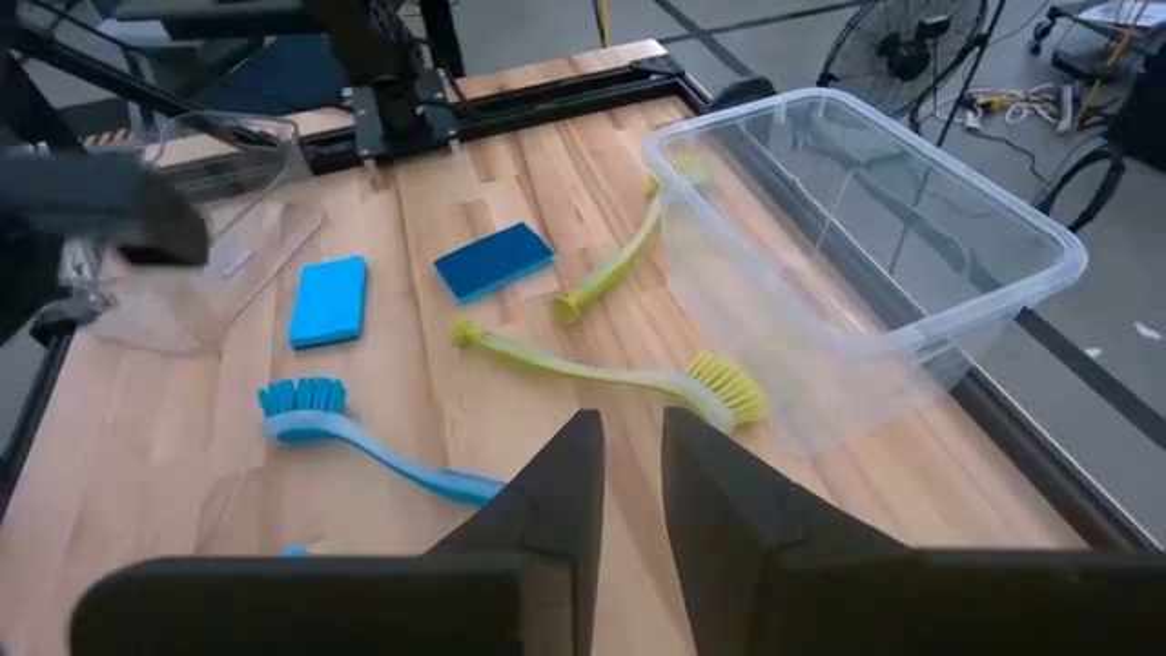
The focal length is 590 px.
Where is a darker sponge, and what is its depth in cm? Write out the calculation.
Position in the image: (492, 261)
Edge pixels: (446, 285), (541, 239)
Apparent size = √((541 − 446)² + (285 − 239)²) = 106 px
True size ≈ 10.6 cm
Depth = focal length × true size ÷ apparent size = 590 × 10.6 ÷ 106 = 59.0 cm
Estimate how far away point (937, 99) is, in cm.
231.5
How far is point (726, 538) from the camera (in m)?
0.071
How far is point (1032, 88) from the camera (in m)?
2.340
